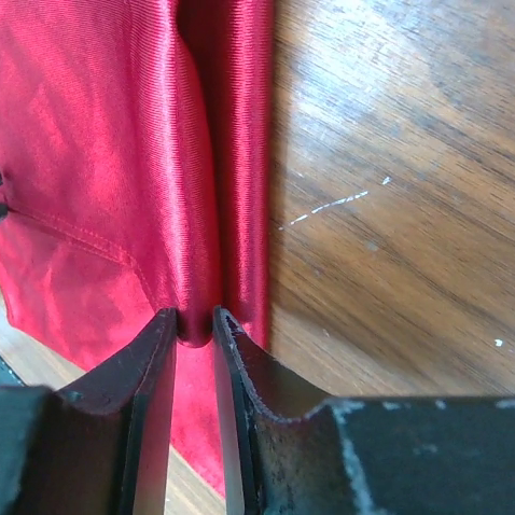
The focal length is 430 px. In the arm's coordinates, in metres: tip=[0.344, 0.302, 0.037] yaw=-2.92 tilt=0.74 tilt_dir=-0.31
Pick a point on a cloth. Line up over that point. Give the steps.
Cloth: at (117, 112)
Spot straight below the gripper: (197, 313)
Gap right in the image: about -0.052 m
Gap up in the image: about 0.060 m
Image right, in the arm's axes = (cos(yaw), sin(yaw)) = (cos(-2.92), sin(-2.92)) = (-0.976, -0.220)
Image up, in the arm's axes = (-sin(yaw), cos(yaw)) = (0.220, -0.976)
Move = gap right * image right + gap up * image up = -0.052 * (-0.976, -0.220) + 0.060 * (0.220, -0.976) = (0.064, -0.047) m
Goal = tip + move = (0.344, 0.302) + (0.064, -0.047) = (0.408, 0.255) m
Length of the move = sqrt(0.064^2 + (-0.047)^2) = 0.079 m
Lined up before the move (within 0.02 m)? 0.079 >= 0.02, so no
